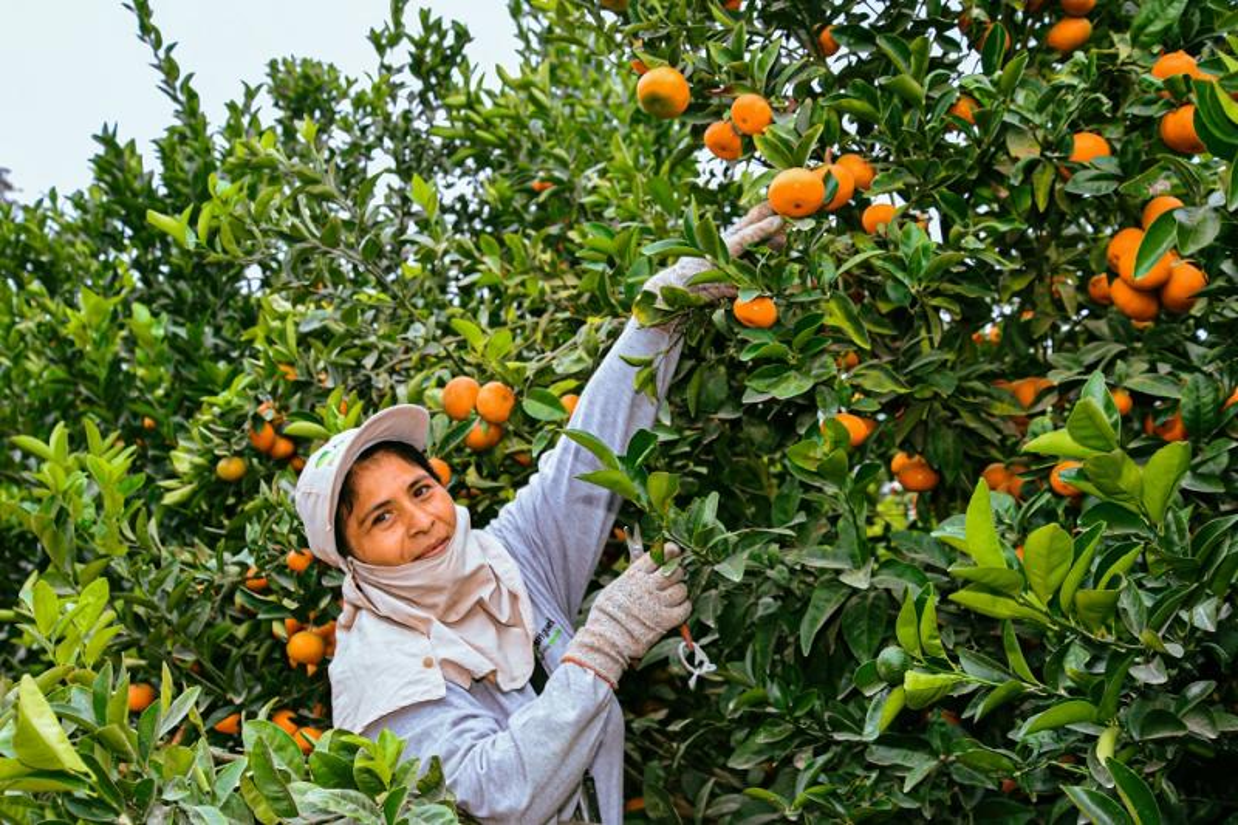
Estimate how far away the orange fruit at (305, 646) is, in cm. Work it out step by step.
Edge pixels: (286, 646), (325, 646)
Physical size: about 7.3 cm
Size in pixels = 325 - 286 = 39 px
Focal length: about 1180 px
Distance = focal length * physical size / size in pixels = 1180 * 7.3 / 39 = 220.9 cm
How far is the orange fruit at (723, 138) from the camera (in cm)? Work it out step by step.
Edge pixels: (723, 120), (723, 160)
Physical size: about 6.6 cm
Size in pixels = 160 - 120 = 40 px
Distance = focal length * physical size / size in pixels = 1180 * 6.6 / 40 = 194.7 cm
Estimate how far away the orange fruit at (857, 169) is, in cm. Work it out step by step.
Edge pixels: (841, 155), (870, 188)
Physical size: about 7.0 cm
Size in pixels = sqrt((870 - 841)^2 + (188 - 155)^2) = 44 px
Distance = focal length * physical size / size in pixels = 1180 * 7.0 / 44 = 187.7 cm
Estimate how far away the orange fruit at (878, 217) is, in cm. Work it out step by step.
Edge pixels: (861, 216), (895, 216)
Physical size: about 5.5 cm
Size in pixels = 895 - 861 = 34 px
Distance = focal length * physical size / size in pixels = 1180 * 5.5 / 34 = 190.9 cm
